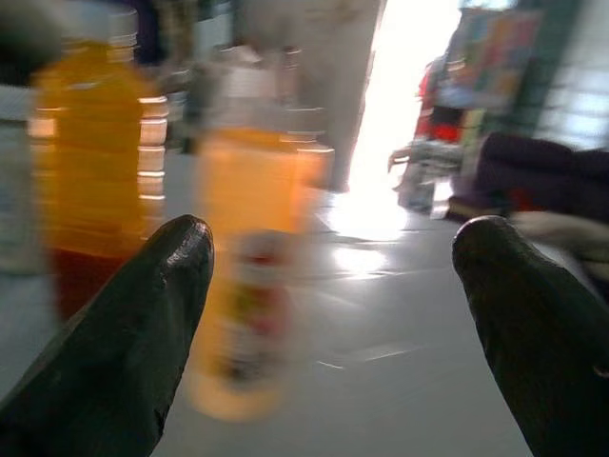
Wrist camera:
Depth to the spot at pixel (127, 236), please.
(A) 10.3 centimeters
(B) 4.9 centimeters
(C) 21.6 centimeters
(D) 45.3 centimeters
C
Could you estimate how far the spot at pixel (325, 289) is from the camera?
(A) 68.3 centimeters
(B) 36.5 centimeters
B
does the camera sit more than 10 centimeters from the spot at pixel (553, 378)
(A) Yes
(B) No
B
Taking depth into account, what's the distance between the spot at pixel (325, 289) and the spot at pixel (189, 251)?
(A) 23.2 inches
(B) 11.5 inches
B
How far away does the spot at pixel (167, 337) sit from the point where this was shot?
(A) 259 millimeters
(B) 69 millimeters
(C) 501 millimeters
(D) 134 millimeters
B
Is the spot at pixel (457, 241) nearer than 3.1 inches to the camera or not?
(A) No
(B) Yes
A
